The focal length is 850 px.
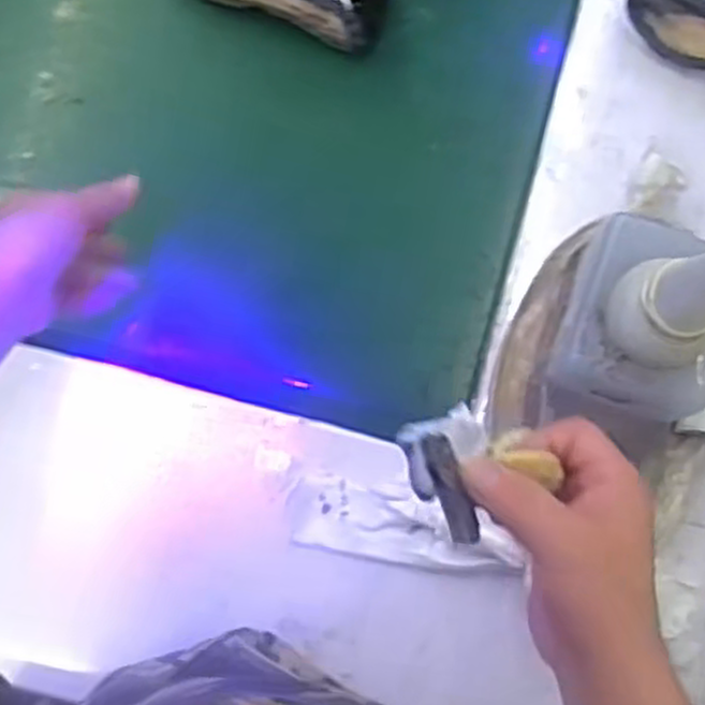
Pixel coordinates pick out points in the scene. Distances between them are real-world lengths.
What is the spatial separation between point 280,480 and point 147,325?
0.224 meters

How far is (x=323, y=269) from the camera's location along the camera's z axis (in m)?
0.827

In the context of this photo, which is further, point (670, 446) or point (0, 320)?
point (670, 446)

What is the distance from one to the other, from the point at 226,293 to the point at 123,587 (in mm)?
284

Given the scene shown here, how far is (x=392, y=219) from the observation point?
2.682 feet

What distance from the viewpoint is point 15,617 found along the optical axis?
0.656 m

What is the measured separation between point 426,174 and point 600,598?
516mm

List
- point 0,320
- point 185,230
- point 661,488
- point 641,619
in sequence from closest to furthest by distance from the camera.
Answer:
point 641,619
point 0,320
point 661,488
point 185,230

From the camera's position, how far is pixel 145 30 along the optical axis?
0.795 meters

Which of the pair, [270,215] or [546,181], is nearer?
[546,181]

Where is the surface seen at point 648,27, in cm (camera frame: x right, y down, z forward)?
(23.5, -25.7, 67.0)

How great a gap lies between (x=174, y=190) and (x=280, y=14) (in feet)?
0.588

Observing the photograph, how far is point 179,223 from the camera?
0.799 m

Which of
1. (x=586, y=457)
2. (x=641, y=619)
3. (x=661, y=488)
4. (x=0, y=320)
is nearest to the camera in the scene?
(x=641, y=619)

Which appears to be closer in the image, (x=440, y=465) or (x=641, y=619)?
(x=641, y=619)

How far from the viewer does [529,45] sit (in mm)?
782

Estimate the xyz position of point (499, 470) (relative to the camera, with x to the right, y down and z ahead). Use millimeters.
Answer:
(71, 57, 403)

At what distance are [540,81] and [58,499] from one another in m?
0.543

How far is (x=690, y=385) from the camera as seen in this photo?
0.523 meters

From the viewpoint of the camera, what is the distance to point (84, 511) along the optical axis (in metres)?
0.670

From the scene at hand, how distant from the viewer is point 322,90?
78.5 centimetres

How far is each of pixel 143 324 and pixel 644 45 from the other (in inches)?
19.39

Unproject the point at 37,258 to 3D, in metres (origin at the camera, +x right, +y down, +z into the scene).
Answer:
(-0.188, -0.056, 0.543)
